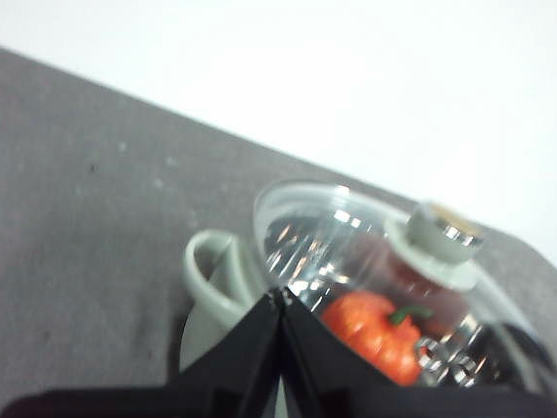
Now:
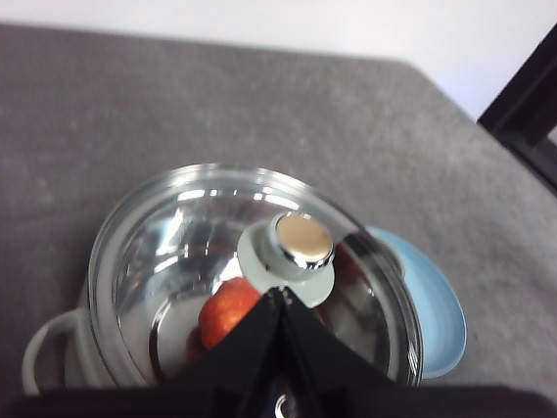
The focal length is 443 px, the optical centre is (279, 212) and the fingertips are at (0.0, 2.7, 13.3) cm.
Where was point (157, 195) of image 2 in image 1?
[301, 197]
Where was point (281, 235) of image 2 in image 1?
[432, 210]
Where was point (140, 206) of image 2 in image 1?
[285, 201]
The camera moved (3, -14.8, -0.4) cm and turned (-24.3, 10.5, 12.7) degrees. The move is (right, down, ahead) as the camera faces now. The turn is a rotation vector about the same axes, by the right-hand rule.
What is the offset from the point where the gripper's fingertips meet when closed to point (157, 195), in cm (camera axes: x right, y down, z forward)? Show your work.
Match in image 1: (301, 197)
Lens distortion: small
Without the rotation = (301, 197) rotated by (24.3, -10.5, -12.7) degrees = (189, -2)
Disparity in y = -2 - 195 = -197 px
Pixels from centre = -2 - 212 = -214 px
Depth = (focal length * move down - pixels from centre * move ahead) / disparity = (443 * (-14.8) - (-214) * (-0.4)) / (-197) = (-6556.4 - 85.6) / (-197) = -6642 / (-197) = 33.7 cm
Right of the camera = (x - centre x) * depth / focal length = (157 - 279) * 33.7 / 443 = -9.3 cm
Down from the camera = (y - centre y) * depth / focal length = (195 - 212) * 33.7 / 443 = -1.3 cm
From the fingertips = (right, down, depth) - fingertips = (-9.3, -1.3, 33.7) - (0.0, 2.7, 13.3) = (-9.3, -4.0, 20.4) cm
Between the fingers? no
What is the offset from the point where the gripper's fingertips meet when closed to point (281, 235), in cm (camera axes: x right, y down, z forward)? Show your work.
Match in image 1: (432, 210)
Lens distortion: small
Without the rotation = (432, 210) rotated by (24.3, -10.5, -12.7) degrees = (331, -13)
Disparity in y = -13 - 235 = -248 px
Pixels from centre = -13 - 212 = -225 px
Depth = (focal length * move down - pixels from centre * move ahead) / disparity = (443 * (-14.8) - (-225) * (-0.4)) / (-248) = (-6556.4 - 90) / (-248) = -6646.4 / (-248) = 26.8 cm
Right of the camera = (x - centre x) * depth / focal length = (281 - 279) * 26.8 / 443 = 0.1 cm
Down from the camera = (y - centre y) * depth / focal length = (235 - 212) * 26.8 / 443 = 1.4 cm
From the fingertips = (right, down, depth) - fingertips = (0.1, 1.4, 26.8) - (0.0, 2.7, 13.3) = (0.1, -1.3, 13.5) cm
Between the fingers? no
